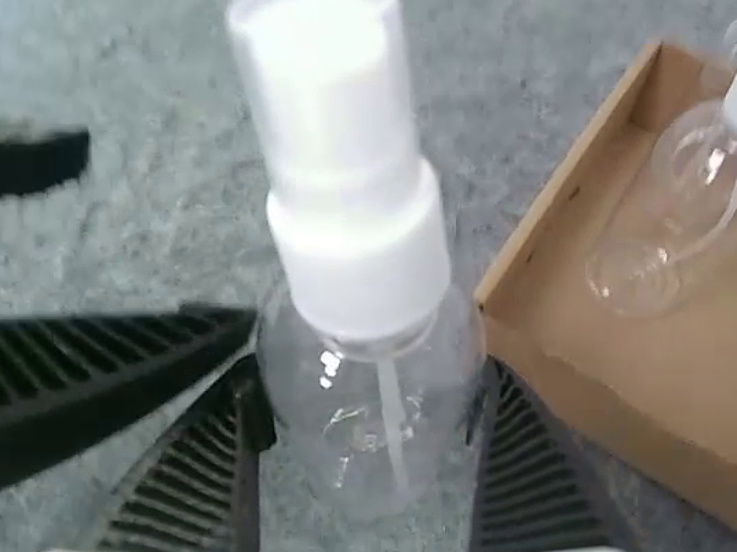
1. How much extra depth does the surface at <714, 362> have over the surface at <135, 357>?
13.7 cm
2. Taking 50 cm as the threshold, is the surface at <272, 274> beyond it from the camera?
no
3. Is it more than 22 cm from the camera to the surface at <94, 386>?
no
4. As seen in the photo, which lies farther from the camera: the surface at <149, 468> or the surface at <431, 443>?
the surface at <431, 443>
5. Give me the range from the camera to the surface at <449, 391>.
11.9 cm
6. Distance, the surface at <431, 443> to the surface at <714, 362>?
19.0 cm
